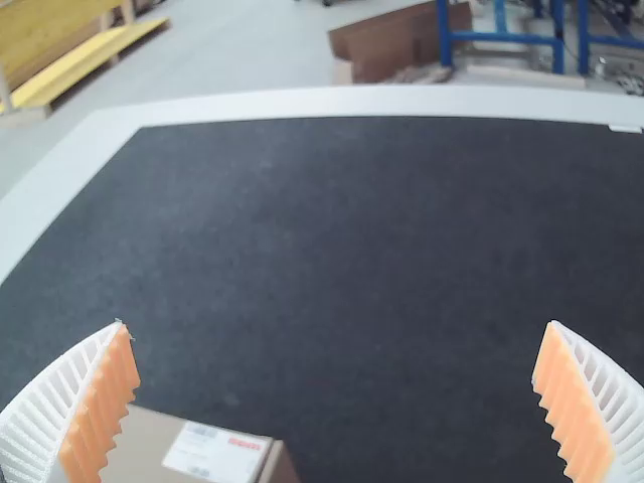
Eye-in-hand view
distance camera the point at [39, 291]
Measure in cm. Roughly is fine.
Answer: 69
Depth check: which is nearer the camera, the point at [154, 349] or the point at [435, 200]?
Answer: point at [154, 349]
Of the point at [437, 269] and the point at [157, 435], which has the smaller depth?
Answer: point at [157, 435]
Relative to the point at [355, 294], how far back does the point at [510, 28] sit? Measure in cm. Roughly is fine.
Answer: 306
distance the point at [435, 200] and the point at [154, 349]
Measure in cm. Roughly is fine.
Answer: 40
